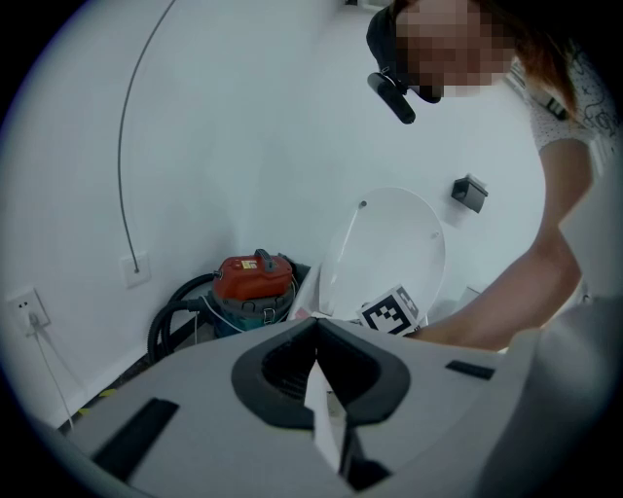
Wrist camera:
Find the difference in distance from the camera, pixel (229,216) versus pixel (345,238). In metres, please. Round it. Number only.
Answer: 0.28
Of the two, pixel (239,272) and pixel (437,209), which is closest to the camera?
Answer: pixel (239,272)
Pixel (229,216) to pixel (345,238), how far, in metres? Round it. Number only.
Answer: 0.60
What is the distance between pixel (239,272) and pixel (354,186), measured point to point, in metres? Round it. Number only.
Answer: 0.64
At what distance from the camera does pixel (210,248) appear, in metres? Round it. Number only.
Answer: 0.61
